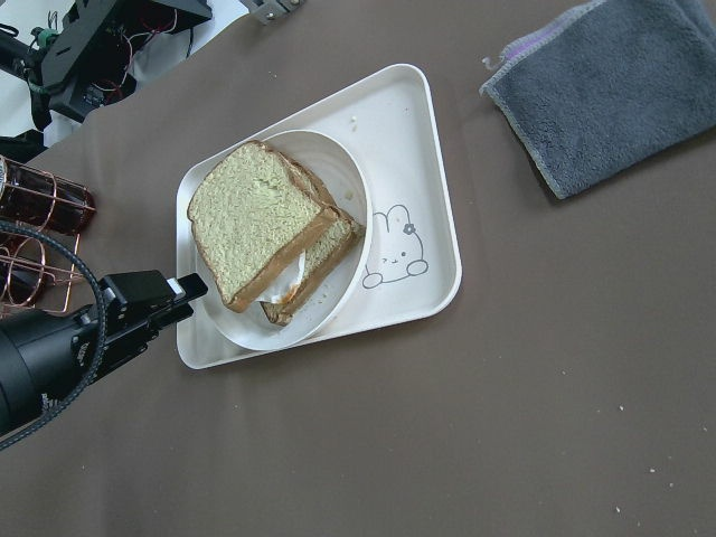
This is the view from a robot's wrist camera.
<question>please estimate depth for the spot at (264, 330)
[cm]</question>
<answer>Estimated at 47.8 centimetres.</answer>
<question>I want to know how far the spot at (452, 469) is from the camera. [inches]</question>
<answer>It's about 14.1 inches away.</answer>
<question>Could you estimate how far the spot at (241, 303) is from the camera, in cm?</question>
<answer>The depth is 42.5 centimetres.</answer>
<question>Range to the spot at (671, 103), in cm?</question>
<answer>Its depth is about 32.1 centimetres.</answer>
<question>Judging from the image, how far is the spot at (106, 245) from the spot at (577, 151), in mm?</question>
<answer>Around 558 millimetres.</answer>
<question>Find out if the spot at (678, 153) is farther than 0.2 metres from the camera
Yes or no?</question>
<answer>yes</answer>
